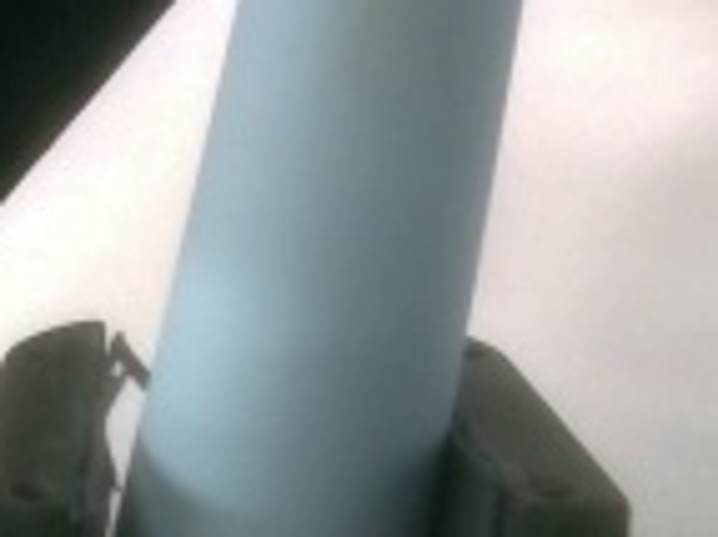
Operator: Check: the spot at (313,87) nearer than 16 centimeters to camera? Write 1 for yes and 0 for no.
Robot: 1
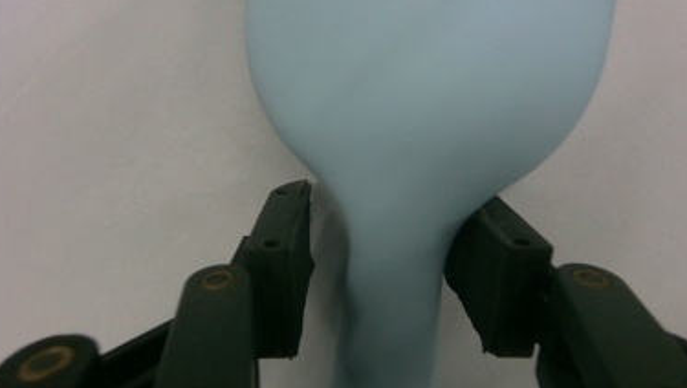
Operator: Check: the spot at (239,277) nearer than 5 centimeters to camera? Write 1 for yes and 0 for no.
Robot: 0
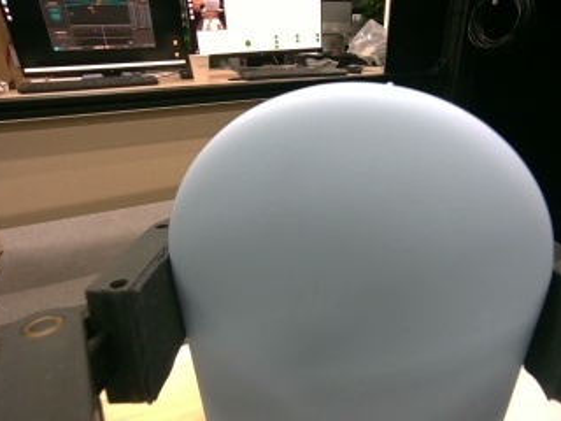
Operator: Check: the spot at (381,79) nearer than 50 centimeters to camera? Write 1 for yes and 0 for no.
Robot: 0
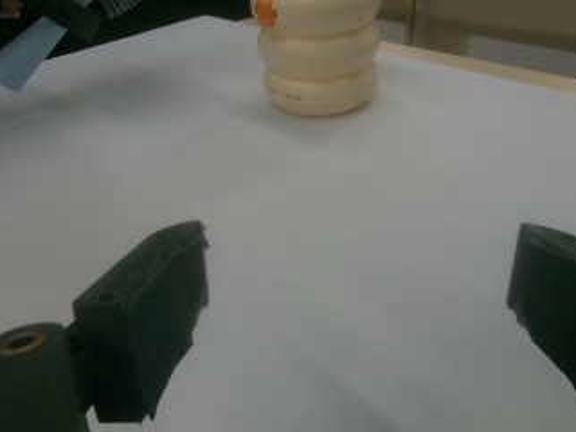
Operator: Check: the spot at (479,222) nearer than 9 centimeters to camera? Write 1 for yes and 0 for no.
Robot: 0
